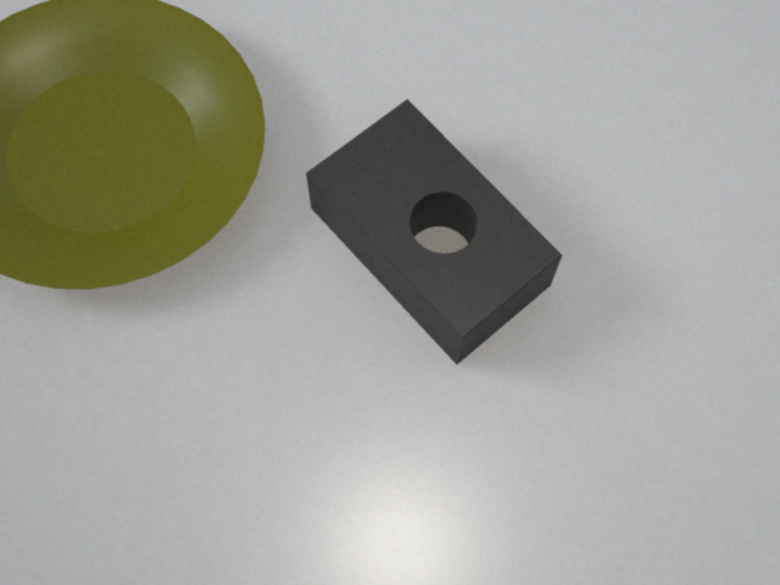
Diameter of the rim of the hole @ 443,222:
1.1 inches
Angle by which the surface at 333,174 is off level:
0 degrees
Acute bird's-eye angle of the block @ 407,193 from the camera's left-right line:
49 degrees
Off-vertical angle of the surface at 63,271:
65 degrees
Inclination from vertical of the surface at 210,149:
61 degrees
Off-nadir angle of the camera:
22 degrees
